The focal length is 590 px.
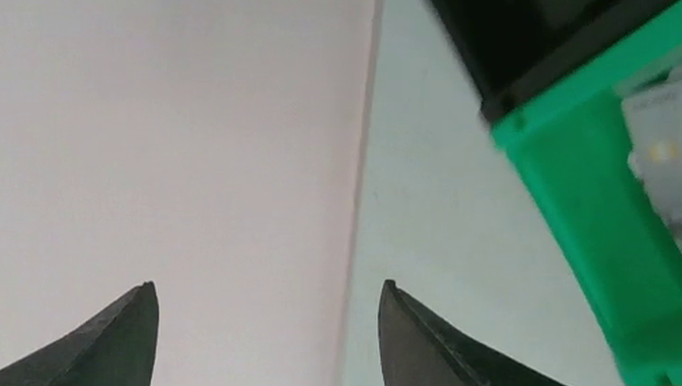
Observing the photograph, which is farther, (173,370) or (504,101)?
(173,370)

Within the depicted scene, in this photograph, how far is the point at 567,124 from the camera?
0.287 metres

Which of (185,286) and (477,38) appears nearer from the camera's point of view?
(477,38)

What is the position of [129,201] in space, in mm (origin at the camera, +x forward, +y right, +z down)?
(361, -135, 5)

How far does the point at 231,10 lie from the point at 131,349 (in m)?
0.269

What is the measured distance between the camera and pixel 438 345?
103mm

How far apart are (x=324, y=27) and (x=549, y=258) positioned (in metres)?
0.201

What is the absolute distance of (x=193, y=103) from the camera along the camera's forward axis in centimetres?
35.7

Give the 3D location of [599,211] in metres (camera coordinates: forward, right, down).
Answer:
(0.294, 0.122, 0.009)

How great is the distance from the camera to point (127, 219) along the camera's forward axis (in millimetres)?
366

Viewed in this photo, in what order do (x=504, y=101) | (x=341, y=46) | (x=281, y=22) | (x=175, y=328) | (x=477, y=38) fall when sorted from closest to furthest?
1. (x=504, y=101)
2. (x=477, y=38)
3. (x=281, y=22)
4. (x=341, y=46)
5. (x=175, y=328)

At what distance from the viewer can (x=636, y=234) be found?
0.958 ft

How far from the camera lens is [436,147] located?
0.405 metres

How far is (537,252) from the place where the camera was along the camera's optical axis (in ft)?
1.191

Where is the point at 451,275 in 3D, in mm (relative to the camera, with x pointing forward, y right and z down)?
(431, 78, 60)

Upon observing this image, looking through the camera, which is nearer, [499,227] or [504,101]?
[504,101]

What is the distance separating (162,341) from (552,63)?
34.6cm

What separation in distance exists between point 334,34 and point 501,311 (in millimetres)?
216

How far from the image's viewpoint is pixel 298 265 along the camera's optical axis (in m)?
0.499

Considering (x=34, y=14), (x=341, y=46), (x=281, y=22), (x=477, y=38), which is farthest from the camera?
(x=341, y=46)

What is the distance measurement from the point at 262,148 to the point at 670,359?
271 millimetres

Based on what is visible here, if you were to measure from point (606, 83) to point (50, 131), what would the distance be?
0.870 ft

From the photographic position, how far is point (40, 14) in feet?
0.910
